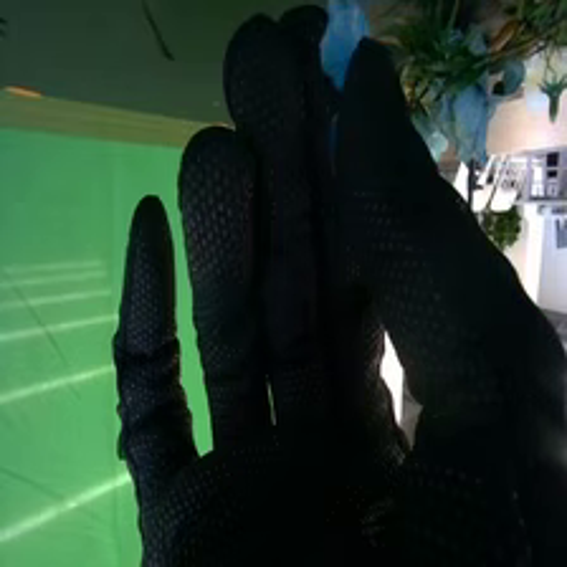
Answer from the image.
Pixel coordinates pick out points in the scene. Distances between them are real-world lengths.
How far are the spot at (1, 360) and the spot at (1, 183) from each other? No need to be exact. Looks like 19 cm.
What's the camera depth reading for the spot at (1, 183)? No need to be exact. 54 cm or so.
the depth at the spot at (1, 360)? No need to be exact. Roughly 56 cm.
